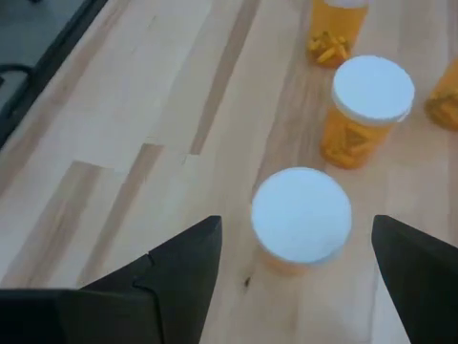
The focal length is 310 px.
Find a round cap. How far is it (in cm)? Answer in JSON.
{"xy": [374, 90], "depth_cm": 16.8}
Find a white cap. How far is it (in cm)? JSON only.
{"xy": [301, 208], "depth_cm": 13.8}
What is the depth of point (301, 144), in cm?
22.9
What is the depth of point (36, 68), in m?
0.253
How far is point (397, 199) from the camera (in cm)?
21.2
